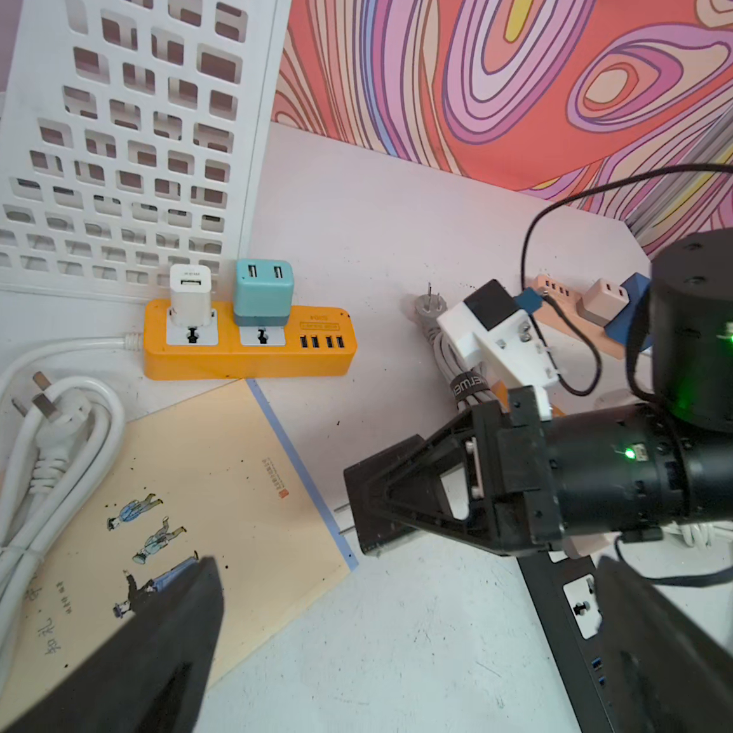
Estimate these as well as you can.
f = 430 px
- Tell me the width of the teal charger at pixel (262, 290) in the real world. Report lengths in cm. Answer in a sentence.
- In reality, the teal charger at pixel (262, 290) is 4.1 cm wide.
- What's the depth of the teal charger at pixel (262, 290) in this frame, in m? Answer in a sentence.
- Seen from the camera, the teal charger at pixel (262, 290) lies at a depth of 0.310 m.
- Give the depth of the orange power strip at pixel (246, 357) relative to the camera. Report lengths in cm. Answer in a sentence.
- Relative to the camera, the orange power strip at pixel (246, 357) sits at a depth of 32.5 cm.
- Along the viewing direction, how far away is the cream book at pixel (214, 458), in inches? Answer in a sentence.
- The cream book at pixel (214, 458) is at a depth of 11.8 in.
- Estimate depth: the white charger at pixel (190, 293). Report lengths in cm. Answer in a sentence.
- In camera coordinates, the white charger at pixel (190, 293) has a depth of 29.4 cm.
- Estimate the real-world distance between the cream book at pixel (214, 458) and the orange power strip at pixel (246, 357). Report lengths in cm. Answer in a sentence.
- Going straight from the cream book at pixel (214, 458) to the orange power strip at pixel (246, 357) covers 7.2 cm.
